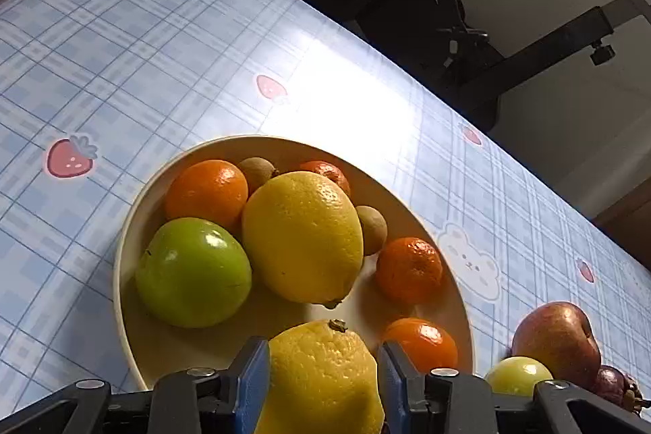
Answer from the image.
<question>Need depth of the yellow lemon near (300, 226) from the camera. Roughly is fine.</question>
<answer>22 centimeters.</answer>
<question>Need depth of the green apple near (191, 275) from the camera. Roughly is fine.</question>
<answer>19 centimeters.</answer>
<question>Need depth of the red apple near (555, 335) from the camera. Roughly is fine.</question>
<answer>29 centimeters.</answer>
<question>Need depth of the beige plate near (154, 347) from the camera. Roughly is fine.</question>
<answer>19 centimeters.</answer>
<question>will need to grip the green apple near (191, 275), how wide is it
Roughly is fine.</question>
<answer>4 centimeters.</answer>
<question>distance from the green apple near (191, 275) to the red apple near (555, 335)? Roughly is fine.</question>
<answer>22 centimeters.</answer>
